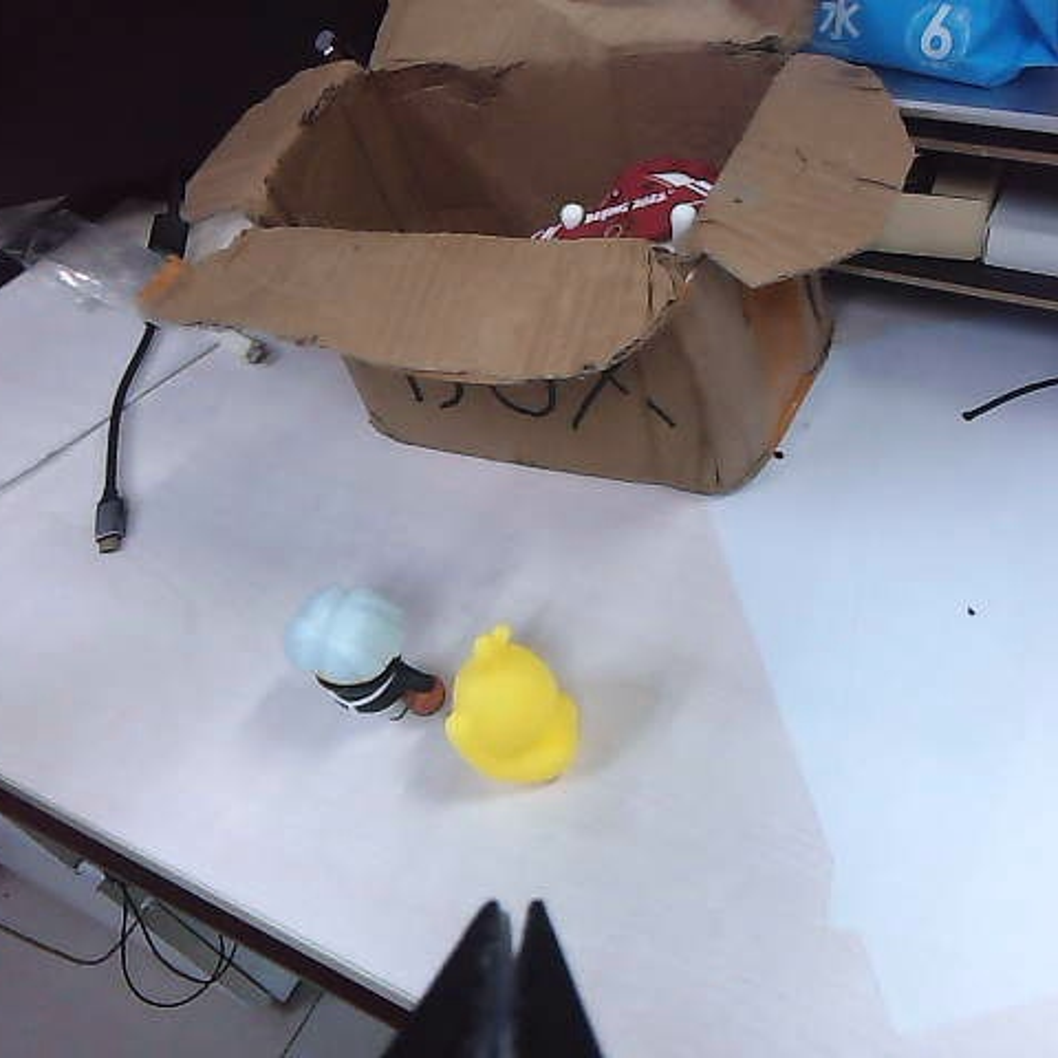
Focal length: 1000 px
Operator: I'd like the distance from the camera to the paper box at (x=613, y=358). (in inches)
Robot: Around 12.2 in.
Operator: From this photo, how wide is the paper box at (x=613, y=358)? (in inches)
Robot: About 6.8 in.
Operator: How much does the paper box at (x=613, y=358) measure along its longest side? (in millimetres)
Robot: It's 270 mm long.
